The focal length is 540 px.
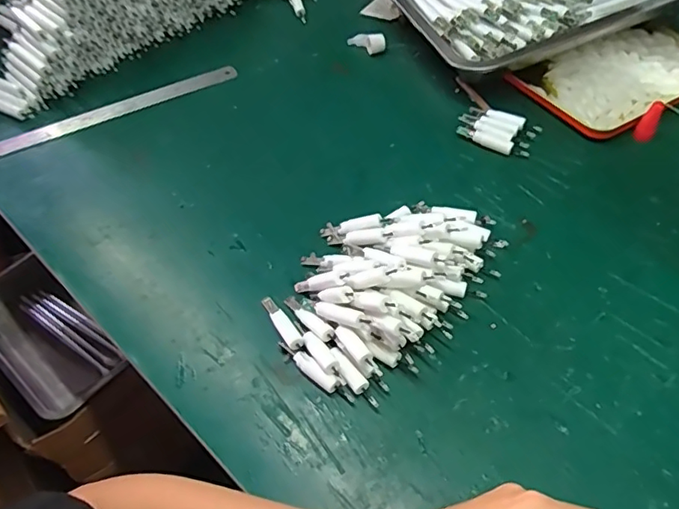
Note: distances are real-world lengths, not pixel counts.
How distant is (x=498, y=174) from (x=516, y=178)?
18 mm

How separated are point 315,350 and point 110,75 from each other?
50.5cm

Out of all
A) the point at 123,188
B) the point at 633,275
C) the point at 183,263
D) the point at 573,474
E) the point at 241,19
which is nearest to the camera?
the point at 573,474

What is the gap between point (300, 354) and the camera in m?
0.417

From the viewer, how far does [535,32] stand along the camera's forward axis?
0.608 metres

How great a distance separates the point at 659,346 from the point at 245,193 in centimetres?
39.2

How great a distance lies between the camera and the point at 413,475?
14.29 inches

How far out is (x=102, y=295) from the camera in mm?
485

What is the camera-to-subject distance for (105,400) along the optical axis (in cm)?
84.7

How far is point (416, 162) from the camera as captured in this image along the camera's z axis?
1.836 feet

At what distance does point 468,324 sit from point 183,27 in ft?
1.886

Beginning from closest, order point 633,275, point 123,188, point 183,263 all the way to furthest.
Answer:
point 633,275 < point 183,263 < point 123,188

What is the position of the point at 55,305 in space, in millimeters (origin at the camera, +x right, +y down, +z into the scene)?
(-529, 96, 1003)

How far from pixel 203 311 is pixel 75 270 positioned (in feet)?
0.454

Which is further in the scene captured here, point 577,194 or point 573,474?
point 577,194

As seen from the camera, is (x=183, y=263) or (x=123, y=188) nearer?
(x=183, y=263)

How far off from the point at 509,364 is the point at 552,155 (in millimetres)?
246

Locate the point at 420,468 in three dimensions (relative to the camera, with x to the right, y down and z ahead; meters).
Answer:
(0.056, 0.149, 0.365)

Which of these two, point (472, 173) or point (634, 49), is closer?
point (472, 173)

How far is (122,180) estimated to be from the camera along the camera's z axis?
0.582 metres

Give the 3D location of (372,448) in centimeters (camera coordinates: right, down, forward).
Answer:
(2.4, 13.9, 37.6)

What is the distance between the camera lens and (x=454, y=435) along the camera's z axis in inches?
14.84

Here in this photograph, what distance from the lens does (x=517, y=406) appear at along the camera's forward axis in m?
0.387
